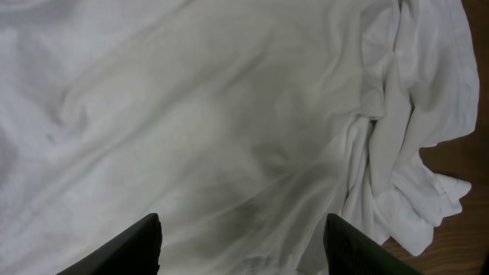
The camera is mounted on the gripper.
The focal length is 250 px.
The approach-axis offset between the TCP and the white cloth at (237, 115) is 12.7 centimetres.
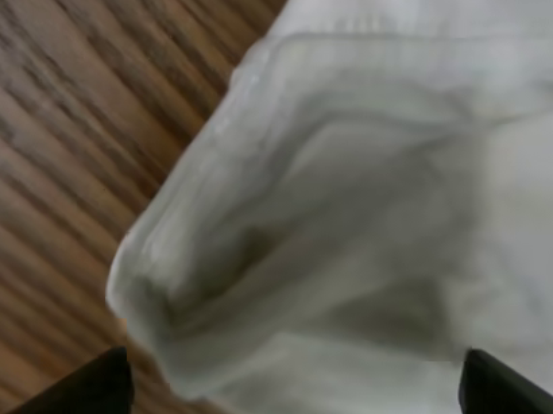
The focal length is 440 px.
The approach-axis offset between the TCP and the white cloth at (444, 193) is 1.4 centimetres.
